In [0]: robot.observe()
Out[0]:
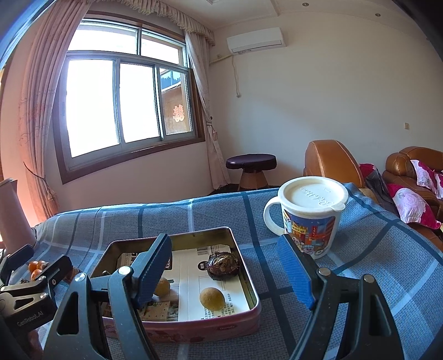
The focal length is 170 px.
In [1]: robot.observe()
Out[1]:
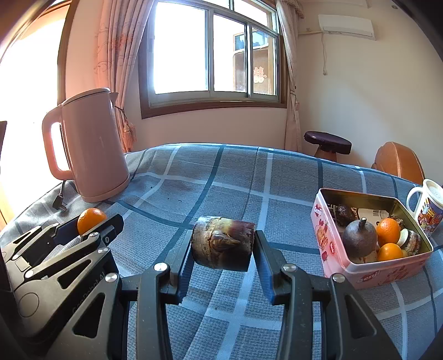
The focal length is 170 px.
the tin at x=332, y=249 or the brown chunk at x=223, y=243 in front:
the brown chunk
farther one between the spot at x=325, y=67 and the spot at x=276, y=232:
the spot at x=325, y=67
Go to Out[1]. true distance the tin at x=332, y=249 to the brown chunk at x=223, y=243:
14 cm
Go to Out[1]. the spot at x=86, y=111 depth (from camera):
22 cm
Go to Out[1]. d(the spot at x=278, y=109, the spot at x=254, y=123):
52 cm
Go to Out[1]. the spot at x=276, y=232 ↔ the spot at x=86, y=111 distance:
40 cm
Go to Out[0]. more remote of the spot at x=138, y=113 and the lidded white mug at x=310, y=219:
the spot at x=138, y=113
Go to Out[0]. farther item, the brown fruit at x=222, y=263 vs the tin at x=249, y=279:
the brown fruit
